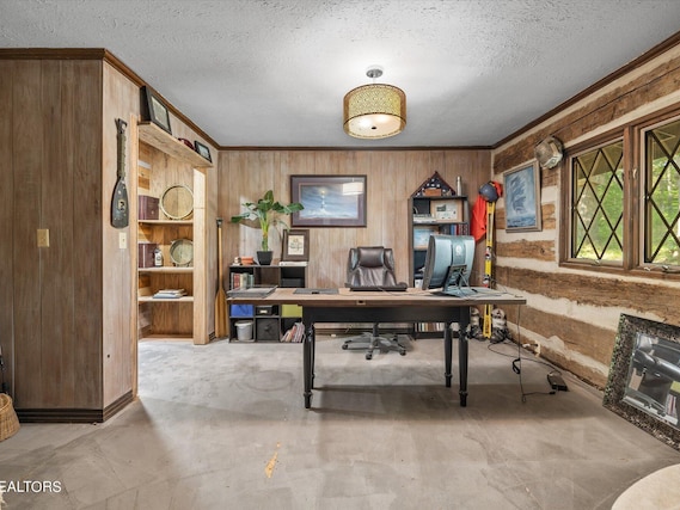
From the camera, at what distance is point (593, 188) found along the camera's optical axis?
2963mm

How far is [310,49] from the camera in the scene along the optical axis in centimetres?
219

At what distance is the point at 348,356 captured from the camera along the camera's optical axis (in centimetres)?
351

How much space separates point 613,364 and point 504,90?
224 centimetres

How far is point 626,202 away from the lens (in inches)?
99.3

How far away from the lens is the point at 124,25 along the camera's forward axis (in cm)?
195

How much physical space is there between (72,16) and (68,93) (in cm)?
50

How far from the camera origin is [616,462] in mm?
1804

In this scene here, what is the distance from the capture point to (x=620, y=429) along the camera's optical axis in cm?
213

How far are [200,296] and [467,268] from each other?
9.61 ft

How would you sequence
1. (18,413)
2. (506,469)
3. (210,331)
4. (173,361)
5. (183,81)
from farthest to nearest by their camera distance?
(210,331)
(173,361)
(183,81)
(18,413)
(506,469)

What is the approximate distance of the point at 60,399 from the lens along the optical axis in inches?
85.5

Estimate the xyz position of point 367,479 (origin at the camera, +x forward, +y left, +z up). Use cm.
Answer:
(167, -13, -110)

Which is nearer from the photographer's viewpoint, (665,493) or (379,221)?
(665,493)

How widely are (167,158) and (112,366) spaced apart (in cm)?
288

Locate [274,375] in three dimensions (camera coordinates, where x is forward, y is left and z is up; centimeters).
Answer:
(299, 58, -106)

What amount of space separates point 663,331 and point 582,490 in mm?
1226

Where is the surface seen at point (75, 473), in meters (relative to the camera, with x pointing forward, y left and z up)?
(1.69, 1.33, -1.10)

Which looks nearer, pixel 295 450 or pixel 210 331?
pixel 295 450

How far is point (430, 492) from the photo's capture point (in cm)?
158

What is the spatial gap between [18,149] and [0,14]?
0.75 m

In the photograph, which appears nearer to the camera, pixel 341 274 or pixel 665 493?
pixel 665 493

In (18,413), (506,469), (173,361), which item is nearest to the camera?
(506,469)
